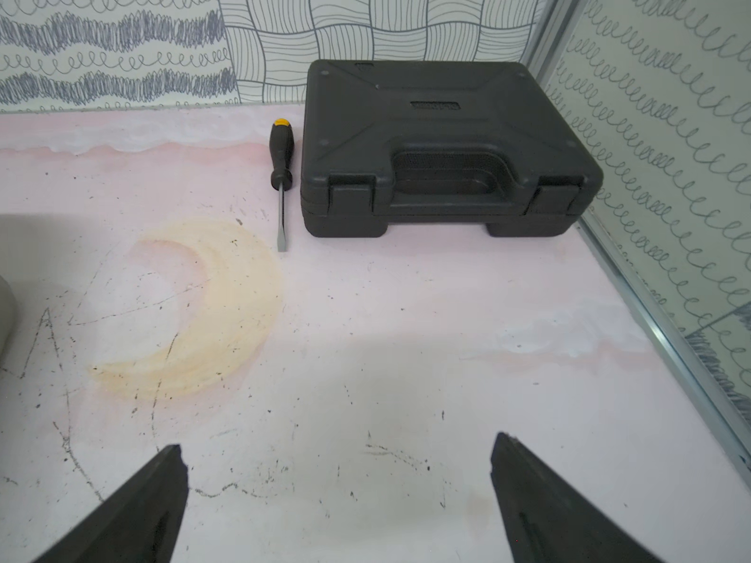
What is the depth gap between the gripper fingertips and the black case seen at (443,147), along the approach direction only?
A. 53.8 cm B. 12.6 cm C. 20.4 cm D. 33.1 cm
C. 20.4 cm
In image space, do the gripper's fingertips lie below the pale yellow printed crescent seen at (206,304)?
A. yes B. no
A. yes
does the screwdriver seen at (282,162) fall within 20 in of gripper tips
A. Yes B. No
A. Yes
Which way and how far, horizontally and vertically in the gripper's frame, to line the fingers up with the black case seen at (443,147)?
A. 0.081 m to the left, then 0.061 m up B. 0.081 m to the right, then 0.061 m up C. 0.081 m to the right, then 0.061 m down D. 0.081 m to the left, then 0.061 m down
B. 0.081 m to the right, then 0.061 m up
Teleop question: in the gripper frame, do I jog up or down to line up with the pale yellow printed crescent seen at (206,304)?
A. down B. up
A. down
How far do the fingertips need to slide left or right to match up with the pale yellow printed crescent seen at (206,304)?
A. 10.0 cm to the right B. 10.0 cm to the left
B. 10.0 cm to the left
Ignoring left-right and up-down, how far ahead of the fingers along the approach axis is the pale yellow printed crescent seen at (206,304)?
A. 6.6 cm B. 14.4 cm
B. 14.4 cm
